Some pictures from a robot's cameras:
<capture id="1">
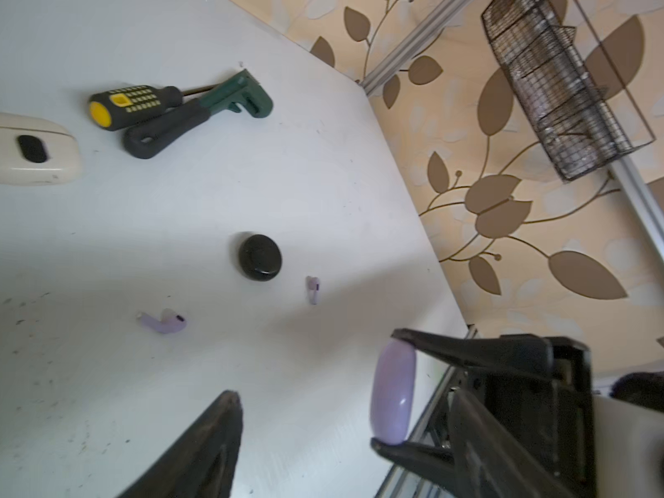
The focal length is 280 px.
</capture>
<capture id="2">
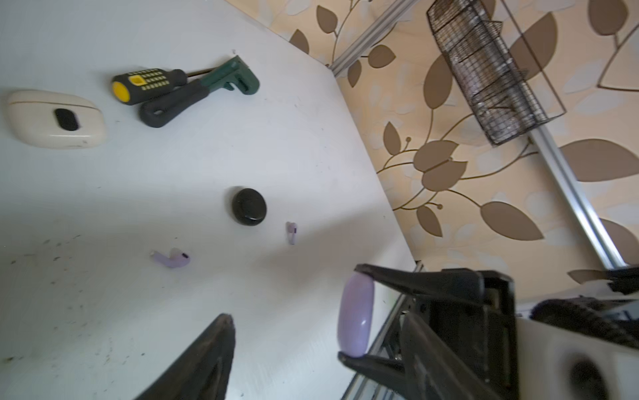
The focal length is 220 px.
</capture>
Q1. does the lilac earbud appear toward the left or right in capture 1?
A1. left

